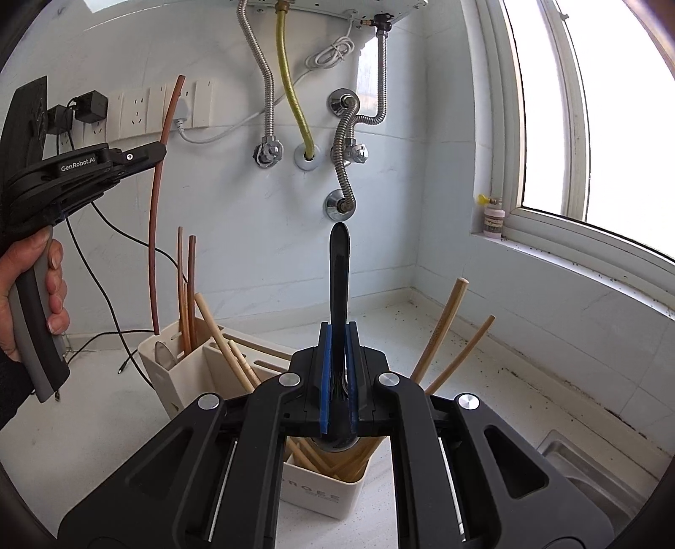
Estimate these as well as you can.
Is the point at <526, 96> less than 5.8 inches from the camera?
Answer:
No
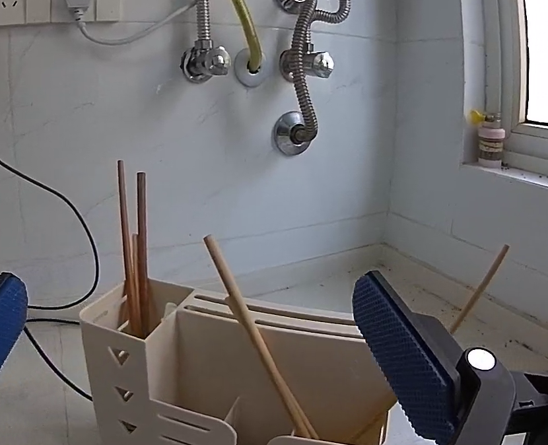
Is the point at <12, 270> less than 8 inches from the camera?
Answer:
No
